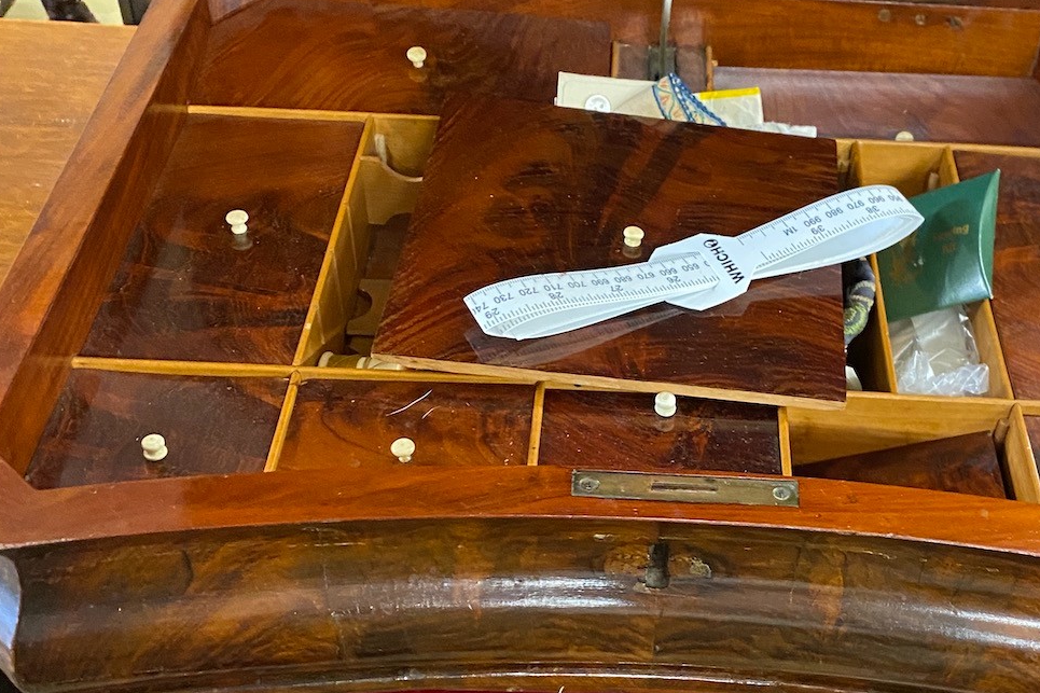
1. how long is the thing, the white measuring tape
Roughly 189 mm.
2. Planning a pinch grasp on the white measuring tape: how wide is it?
Roughly 30 mm.
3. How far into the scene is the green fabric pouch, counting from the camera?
Roughly 779 mm.
